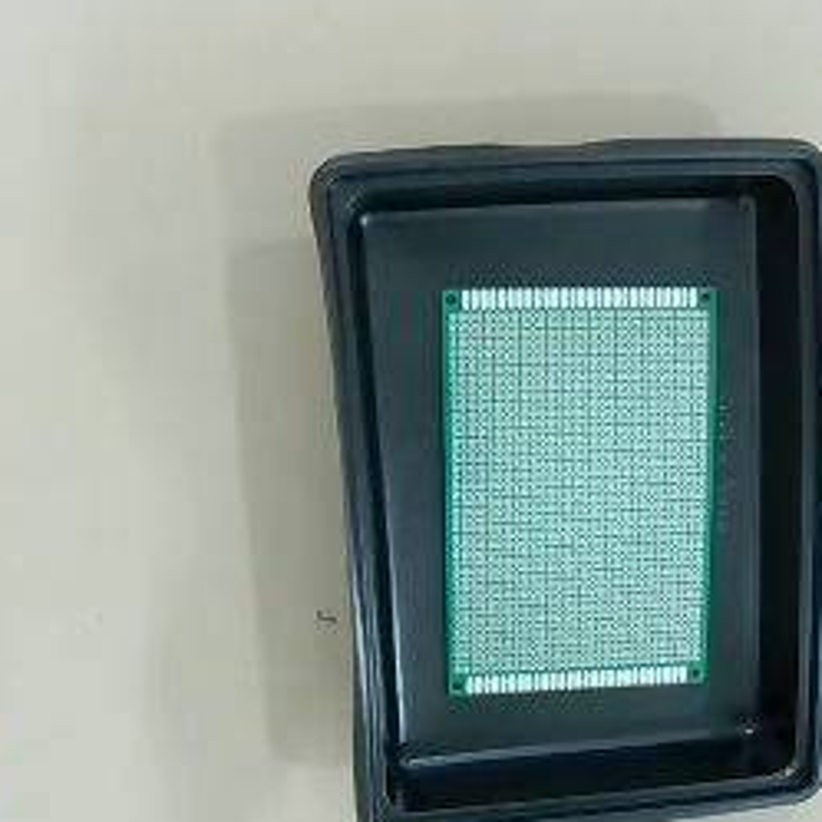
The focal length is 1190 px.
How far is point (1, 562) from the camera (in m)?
0.343
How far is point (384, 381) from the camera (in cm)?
32.8
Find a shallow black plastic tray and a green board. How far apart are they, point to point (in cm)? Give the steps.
Shallow black plastic tray: pixel (731, 216), depth ≈ 31.5 cm
Green board: pixel (579, 387), depth ≈ 33.0 cm
Offset in the image plane ≈ 6.5 cm
Depth offset = 33.0 - 31.5 = 1.5 cm
Distance = √(offset in the image plane² + depth offset²) = √(6.5² + 1.5²) = 6.7 cm
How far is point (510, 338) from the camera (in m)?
0.326
